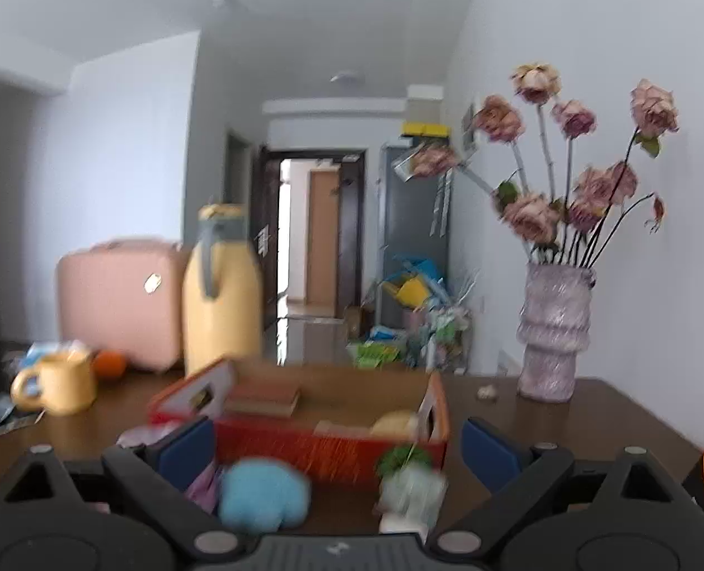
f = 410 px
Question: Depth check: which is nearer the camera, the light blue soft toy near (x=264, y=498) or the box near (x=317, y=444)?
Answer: The light blue soft toy

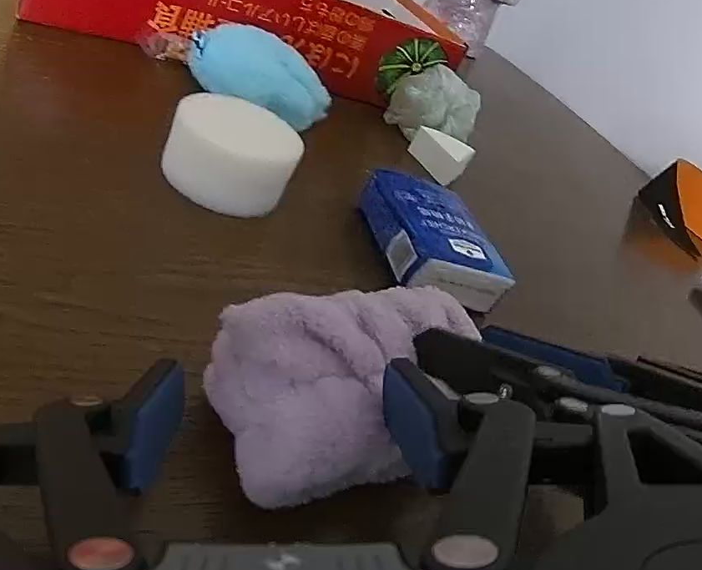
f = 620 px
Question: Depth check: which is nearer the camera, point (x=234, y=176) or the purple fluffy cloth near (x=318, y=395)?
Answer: The purple fluffy cloth near (x=318, y=395)

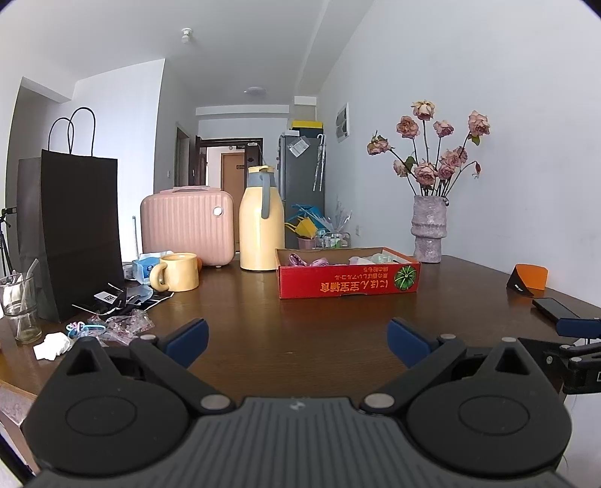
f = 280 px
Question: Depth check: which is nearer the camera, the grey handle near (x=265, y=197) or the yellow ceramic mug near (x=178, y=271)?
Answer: The yellow ceramic mug

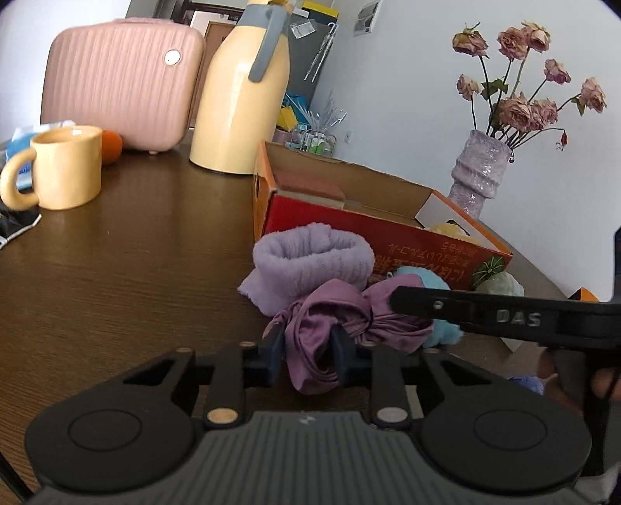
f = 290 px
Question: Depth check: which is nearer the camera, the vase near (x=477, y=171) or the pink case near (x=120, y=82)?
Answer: The pink case

